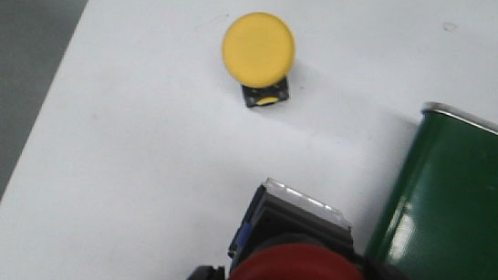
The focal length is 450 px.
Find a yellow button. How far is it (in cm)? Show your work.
Location: (258, 42)
Opposite edges: (223, 50), (294, 50)
Span in the image = 294 - 223 = 71 px
Real span ≈ 3.7 cm
Distance = focal length * real span / span in the image = 450 * 3.7 / 71 = 23.5 cm
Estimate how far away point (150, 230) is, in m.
0.310
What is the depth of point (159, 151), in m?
0.309
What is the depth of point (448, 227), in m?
0.242
